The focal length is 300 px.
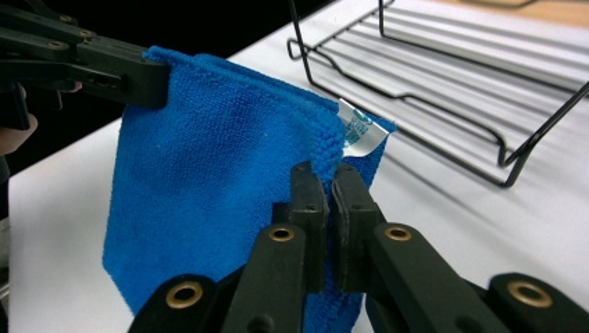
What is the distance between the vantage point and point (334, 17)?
0.406 metres

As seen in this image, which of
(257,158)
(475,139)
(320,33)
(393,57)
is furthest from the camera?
(320,33)

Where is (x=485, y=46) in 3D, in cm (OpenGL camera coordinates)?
(18.7, 11.8, -29.1)

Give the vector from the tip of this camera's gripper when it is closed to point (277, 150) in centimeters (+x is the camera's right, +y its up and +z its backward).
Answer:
(-1.6, 1.5, -1.7)

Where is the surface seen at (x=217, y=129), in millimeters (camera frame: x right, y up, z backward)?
(-37, 18, -147)

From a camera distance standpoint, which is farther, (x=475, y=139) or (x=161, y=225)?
(x=475, y=139)

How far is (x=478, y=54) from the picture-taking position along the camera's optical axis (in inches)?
11.22

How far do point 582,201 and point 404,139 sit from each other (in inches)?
4.37

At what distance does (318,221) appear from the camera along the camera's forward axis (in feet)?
0.253

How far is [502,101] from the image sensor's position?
0.788ft

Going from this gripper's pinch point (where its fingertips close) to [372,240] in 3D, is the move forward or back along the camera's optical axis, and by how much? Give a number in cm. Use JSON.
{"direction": "back", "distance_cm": 4.2}

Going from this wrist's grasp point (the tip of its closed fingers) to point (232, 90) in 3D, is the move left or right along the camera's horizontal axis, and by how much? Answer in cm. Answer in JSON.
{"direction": "left", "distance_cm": 3.8}

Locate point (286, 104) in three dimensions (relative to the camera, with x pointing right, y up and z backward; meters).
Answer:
(-0.003, 0.027, -0.129)

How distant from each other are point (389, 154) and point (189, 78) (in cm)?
15.4

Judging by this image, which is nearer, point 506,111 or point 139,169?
point 139,169

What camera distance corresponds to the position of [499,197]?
0.620ft

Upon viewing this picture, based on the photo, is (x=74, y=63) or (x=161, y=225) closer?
(x=74, y=63)

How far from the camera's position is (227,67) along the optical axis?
14.8 cm

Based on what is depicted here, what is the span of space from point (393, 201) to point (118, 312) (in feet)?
0.639

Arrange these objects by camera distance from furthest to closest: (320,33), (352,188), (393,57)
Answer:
(320,33) > (393,57) > (352,188)

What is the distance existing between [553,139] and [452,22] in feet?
0.617

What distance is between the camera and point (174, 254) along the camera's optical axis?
161mm

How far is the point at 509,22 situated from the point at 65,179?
479 mm

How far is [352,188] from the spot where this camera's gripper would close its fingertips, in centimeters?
2.4

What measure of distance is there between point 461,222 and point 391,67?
0.181 m

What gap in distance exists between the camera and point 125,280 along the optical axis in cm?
17.3

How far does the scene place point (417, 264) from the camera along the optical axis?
59mm
